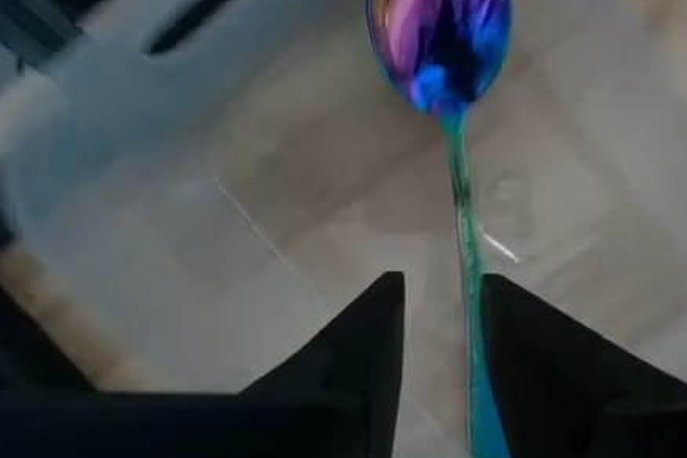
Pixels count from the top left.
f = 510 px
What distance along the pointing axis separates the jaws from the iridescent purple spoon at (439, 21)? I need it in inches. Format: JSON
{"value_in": 2.0}
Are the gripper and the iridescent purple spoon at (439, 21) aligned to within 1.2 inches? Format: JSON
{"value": false}
